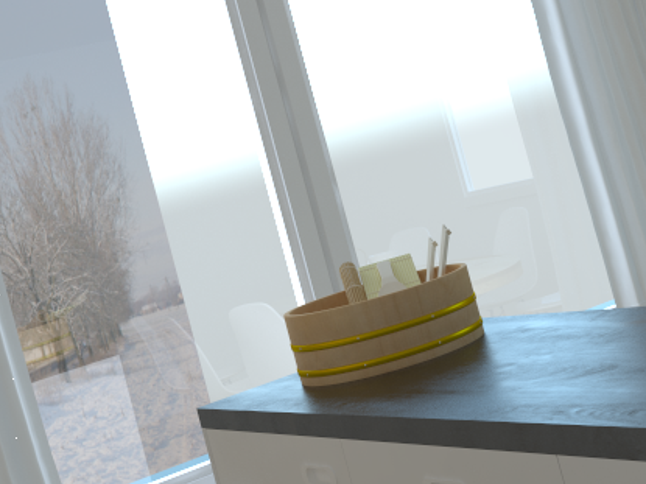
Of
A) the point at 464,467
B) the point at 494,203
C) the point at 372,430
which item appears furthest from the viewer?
the point at 494,203

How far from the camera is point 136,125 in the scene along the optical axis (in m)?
4.02

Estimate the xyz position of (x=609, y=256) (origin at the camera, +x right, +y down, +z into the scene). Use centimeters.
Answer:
(95, 5, 457)

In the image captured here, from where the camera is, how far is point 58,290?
389 cm

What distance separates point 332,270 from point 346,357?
5.40 ft

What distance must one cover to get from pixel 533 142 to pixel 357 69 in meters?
0.70

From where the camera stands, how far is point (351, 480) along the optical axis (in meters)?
2.32

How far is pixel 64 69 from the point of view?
394 centimetres

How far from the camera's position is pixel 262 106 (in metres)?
4.18

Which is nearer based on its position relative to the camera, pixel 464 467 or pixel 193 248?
pixel 464 467

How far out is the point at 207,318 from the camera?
4.08 metres

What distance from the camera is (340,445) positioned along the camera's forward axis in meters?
2.32

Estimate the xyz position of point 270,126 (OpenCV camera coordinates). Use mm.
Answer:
(-159, -348, 4174)

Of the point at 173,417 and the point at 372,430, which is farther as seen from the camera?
the point at 173,417

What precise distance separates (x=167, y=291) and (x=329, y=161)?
0.65m

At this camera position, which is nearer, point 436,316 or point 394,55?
point 436,316

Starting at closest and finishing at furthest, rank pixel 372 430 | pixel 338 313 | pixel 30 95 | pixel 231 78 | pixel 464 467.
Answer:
1. pixel 464 467
2. pixel 372 430
3. pixel 338 313
4. pixel 30 95
5. pixel 231 78

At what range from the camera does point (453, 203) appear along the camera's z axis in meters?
4.48

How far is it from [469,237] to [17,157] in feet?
4.83

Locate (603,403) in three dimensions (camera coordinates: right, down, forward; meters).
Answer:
(0.36, 0.21, 1.79)

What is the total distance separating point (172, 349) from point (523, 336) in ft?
5.52

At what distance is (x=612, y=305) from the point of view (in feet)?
15.5

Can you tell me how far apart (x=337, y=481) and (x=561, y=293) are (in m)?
2.42
